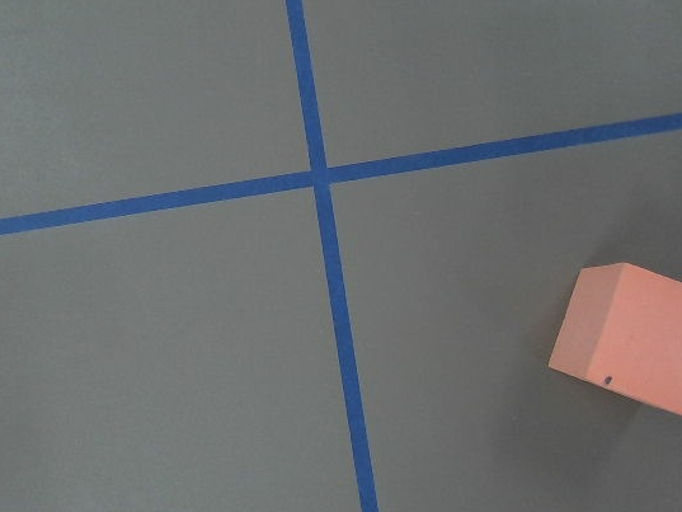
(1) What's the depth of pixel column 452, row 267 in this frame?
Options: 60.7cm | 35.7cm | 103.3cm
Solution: 35.7cm
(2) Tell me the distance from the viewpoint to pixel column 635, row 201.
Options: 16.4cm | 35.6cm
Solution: 35.6cm
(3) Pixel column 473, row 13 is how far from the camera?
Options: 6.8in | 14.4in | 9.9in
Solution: 14.4in
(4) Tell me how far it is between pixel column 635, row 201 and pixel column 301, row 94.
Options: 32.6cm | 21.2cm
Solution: 21.2cm
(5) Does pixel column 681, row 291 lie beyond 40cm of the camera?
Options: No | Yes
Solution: No
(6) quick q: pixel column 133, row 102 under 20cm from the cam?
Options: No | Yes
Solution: No
